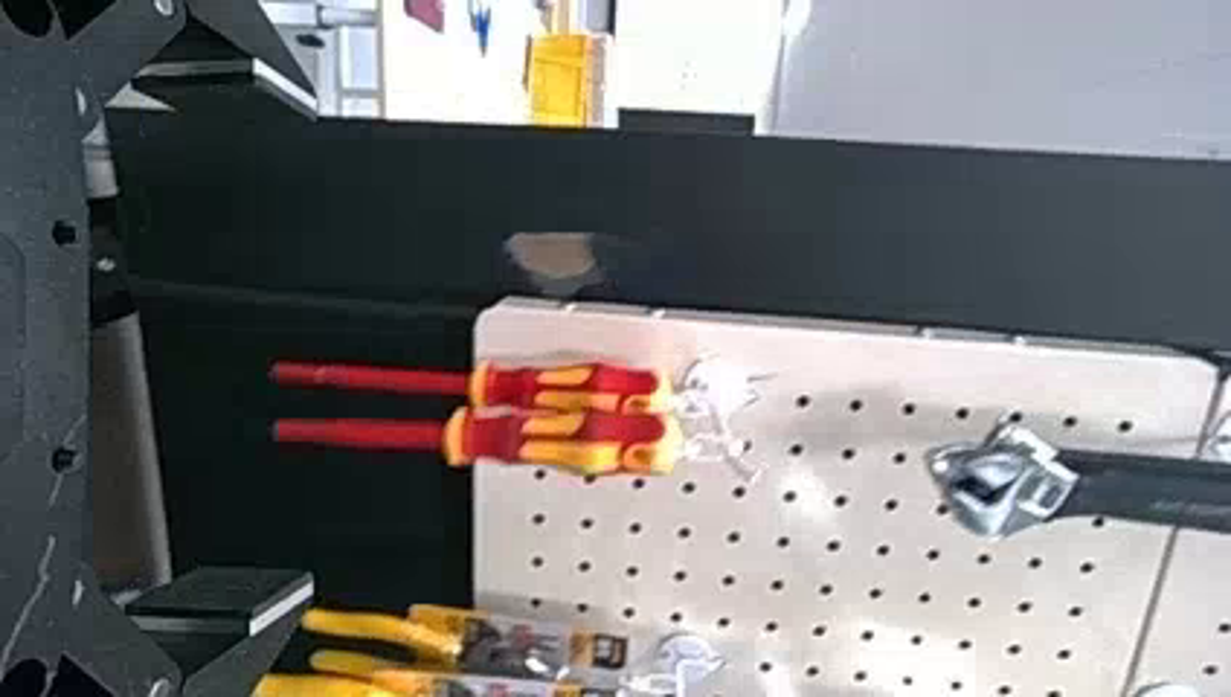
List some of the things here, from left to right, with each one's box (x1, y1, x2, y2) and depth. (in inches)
1. yellow handled pliers: [302, 610, 462, 665]; 14.4 in
2. white pegboard: [476, 302, 1214, 697]; 14.6 in
3. yellow bin: [528, 35, 610, 128]; 71.6 in
4. adjustable wrench: [926, 424, 1231, 537]; 10.0 in

